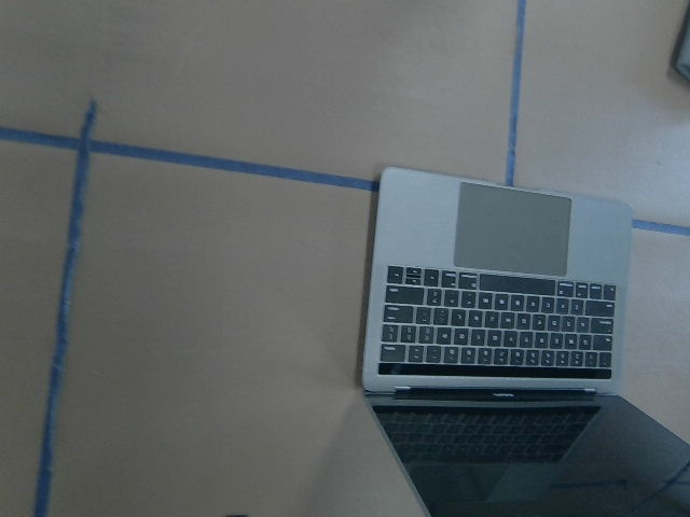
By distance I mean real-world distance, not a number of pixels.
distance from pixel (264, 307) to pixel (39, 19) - 11.6 in
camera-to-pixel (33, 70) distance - 15.6 in
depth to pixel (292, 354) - 17.9 in
